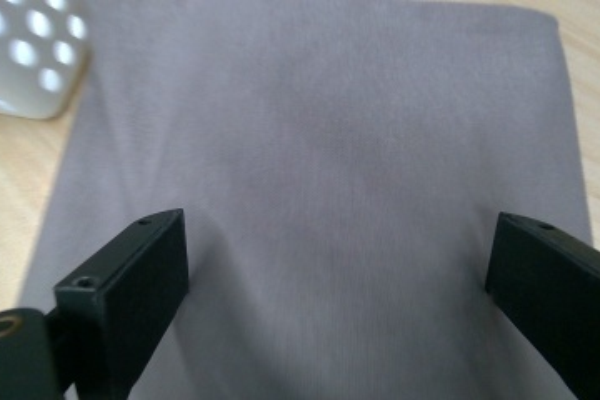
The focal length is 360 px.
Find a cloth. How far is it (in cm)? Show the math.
Pixel: (324, 167)
Opposite edges: (50, 200), (585, 200)
Span in pixels = 585 - 50 = 535 px
Real span: about 21.2 cm
Depth = focal length * real span / span in pixels = 360 * 21.2 / 535 = 14.3 cm
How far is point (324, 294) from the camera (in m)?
0.114
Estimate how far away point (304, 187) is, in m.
0.135
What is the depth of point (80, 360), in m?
0.062
